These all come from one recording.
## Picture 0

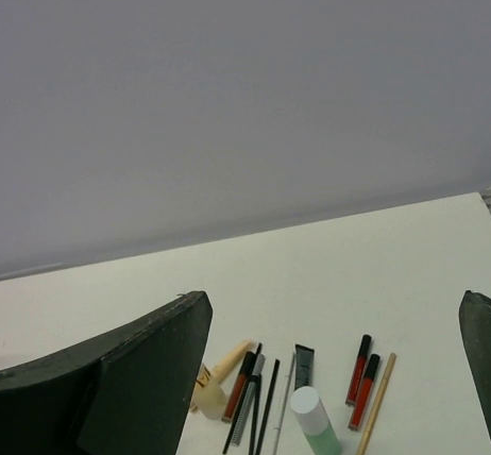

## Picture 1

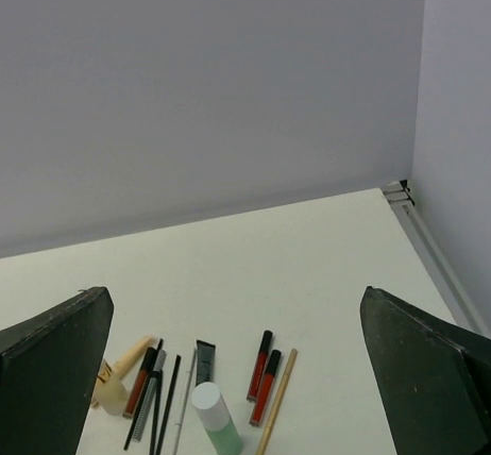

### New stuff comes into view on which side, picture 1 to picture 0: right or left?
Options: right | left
left

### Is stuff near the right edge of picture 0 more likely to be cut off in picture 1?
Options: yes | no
no

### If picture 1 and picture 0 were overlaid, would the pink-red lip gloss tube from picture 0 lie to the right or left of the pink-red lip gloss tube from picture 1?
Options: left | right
right

